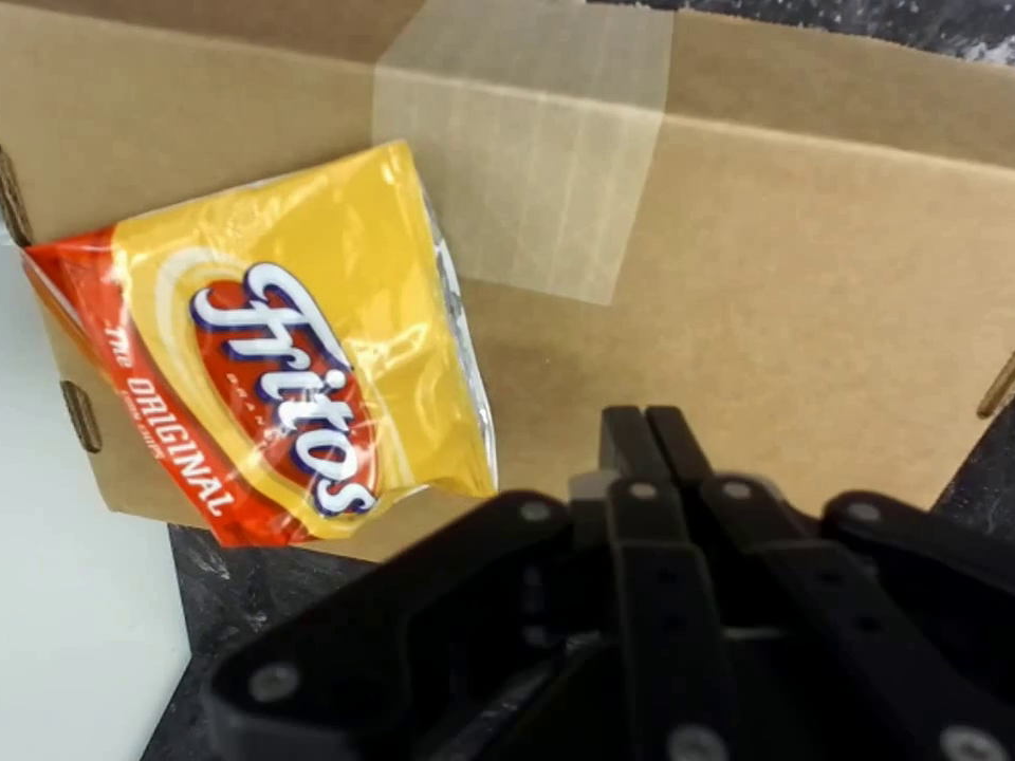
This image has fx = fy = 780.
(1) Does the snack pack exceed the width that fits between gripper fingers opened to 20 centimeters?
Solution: nope
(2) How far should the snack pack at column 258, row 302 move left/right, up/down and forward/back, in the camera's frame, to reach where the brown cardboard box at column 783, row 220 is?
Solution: 15 centimeters to the right; 2 centimeters up; 2 centimeters back
